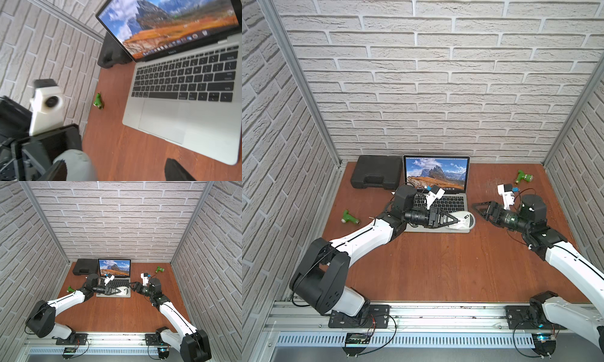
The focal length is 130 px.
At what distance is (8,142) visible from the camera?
0.23 m

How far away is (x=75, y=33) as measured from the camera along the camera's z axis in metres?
0.76

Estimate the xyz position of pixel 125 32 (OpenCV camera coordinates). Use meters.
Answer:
(0.011, -0.155, 0.374)

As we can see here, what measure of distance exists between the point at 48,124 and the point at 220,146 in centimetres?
28.7

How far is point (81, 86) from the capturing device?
780 millimetres

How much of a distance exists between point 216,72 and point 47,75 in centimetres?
71.8

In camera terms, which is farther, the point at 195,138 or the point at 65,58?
the point at 65,58

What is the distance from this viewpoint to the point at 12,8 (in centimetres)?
60.0

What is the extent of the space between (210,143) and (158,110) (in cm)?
13.2

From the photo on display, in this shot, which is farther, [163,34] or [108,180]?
[108,180]

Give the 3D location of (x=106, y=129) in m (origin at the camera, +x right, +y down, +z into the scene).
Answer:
(-0.063, 0.154, 0.536)

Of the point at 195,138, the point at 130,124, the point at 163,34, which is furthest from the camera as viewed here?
the point at 130,124

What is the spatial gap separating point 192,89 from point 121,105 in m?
0.27

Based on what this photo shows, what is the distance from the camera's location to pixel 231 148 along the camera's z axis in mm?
209

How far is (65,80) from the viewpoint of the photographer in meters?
0.73

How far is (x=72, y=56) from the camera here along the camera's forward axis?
756 mm

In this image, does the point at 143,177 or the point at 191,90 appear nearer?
the point at 191,90

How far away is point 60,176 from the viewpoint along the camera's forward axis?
0.08m

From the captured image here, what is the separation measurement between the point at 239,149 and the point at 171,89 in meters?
0.16

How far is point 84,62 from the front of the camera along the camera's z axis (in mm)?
793

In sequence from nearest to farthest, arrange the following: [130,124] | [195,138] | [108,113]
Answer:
[195,138], [130,124], [108,113]

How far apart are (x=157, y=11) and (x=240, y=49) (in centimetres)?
16.5

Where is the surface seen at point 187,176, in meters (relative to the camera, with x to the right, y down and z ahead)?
(0.037, 0.046, 0.073)
